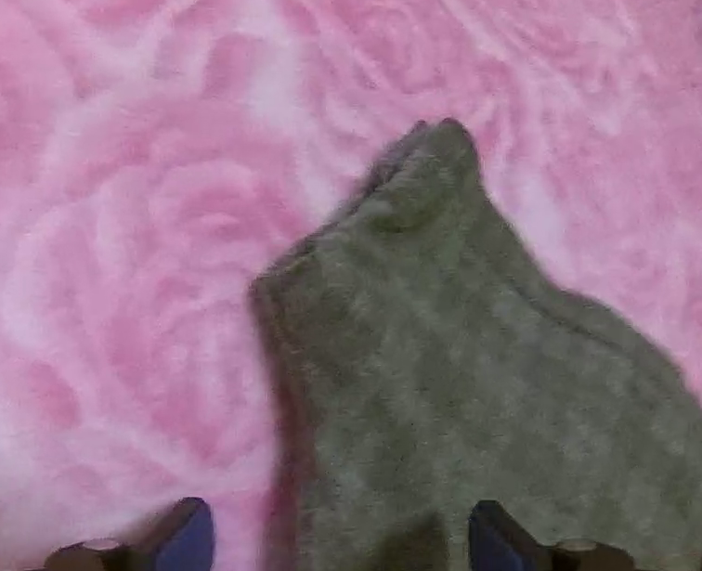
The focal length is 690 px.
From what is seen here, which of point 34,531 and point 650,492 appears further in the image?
point 650,492

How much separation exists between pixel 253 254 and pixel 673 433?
6.44 inches

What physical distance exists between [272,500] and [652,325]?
22.1cm

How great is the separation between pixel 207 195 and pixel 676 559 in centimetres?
20.6

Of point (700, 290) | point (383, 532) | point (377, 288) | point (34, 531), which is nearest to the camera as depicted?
point (34, 531)

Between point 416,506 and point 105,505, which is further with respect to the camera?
point 416,506

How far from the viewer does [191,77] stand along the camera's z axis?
187 millimetres

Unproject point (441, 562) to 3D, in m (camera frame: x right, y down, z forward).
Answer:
(0.023, 0.069, 0.162)

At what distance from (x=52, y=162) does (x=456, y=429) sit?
125 mm

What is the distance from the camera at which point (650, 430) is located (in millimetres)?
223

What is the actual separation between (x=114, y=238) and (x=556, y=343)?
0.139m

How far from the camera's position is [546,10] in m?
0.339

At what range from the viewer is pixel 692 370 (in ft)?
1.079

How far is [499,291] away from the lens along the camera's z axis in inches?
8.38

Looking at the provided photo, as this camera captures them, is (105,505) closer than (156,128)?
Yes

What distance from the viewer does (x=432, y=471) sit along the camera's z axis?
17.2 centimetres

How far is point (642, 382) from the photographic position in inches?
8.88

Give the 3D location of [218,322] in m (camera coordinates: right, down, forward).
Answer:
(-0.033, 0.009, 0.172)

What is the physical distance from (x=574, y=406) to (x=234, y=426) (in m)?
0.107

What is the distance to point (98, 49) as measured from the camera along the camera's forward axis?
0.563 ft

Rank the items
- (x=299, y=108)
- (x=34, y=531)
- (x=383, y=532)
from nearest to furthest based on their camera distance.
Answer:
(x=34, y=531) → (x=383, y=532) → (x=299, y=108)

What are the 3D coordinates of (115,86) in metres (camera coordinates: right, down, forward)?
(-0.062, -0.054, 0.172)

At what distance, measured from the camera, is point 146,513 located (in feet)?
0.477
